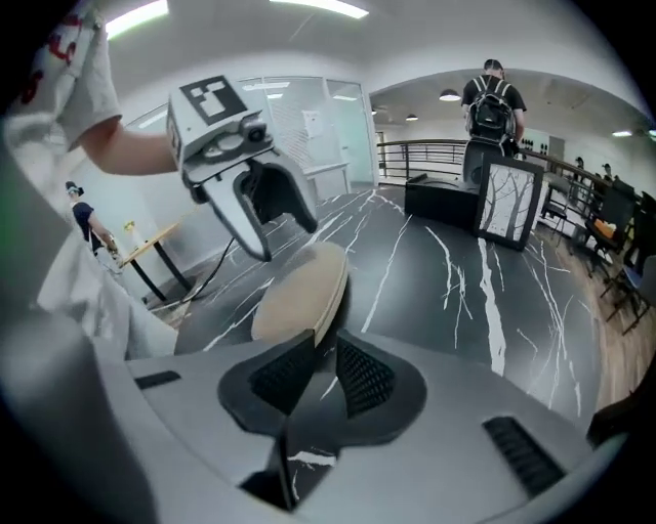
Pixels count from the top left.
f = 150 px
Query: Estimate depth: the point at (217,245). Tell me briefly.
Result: Close to 216 cm.
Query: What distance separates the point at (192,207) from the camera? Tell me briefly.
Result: 175 cm or so.
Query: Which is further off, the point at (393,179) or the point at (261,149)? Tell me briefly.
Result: The point at (393,179), it's more distant.
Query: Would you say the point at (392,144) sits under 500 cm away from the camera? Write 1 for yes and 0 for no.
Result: 1
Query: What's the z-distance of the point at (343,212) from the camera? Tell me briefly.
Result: Close to 44 cm.
